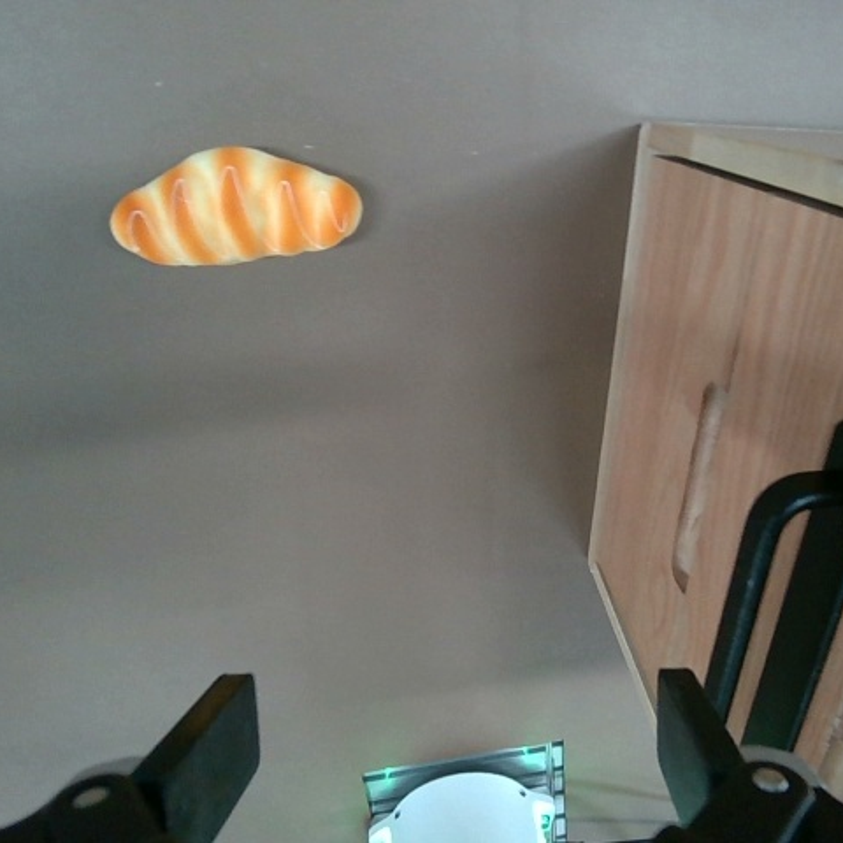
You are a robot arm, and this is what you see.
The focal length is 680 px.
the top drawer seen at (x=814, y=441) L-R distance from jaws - Right by 12.9 cm
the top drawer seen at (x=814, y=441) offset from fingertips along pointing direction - 9.8 cm
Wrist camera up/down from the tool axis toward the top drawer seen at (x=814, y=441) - Up
